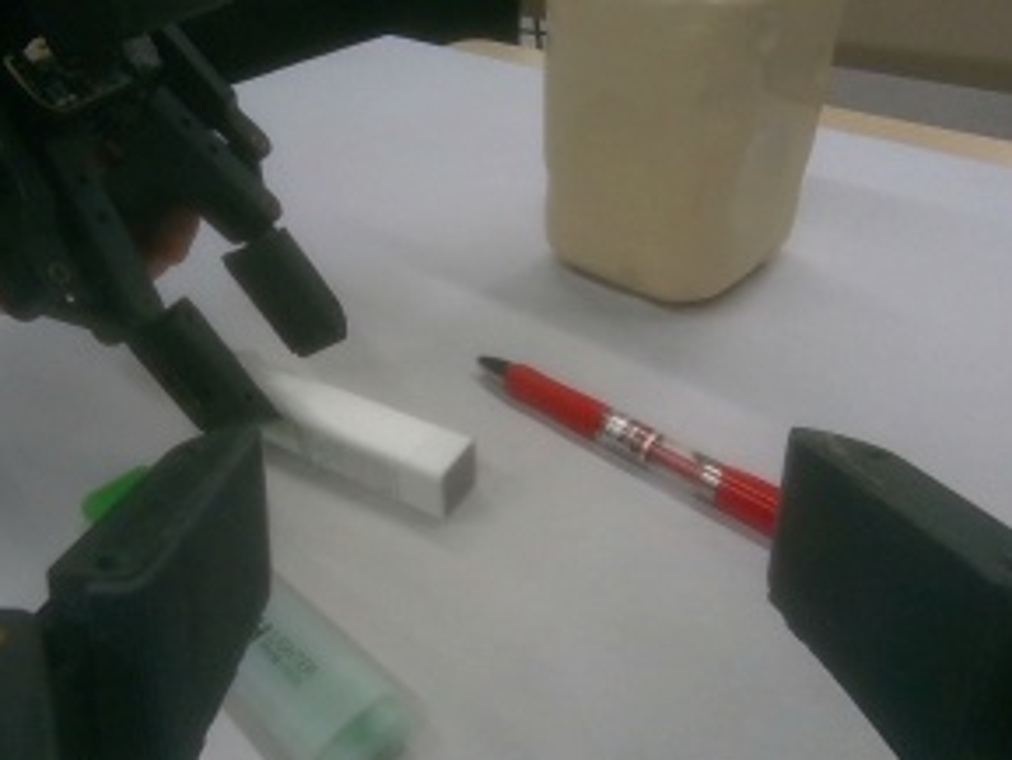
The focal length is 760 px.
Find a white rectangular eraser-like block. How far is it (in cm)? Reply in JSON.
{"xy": [397, 453], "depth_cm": 21.9}
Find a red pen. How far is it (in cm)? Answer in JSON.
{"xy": [726, 488], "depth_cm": 21.3}
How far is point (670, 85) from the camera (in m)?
0.24
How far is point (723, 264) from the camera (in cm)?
28.3
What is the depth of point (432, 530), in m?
0.22
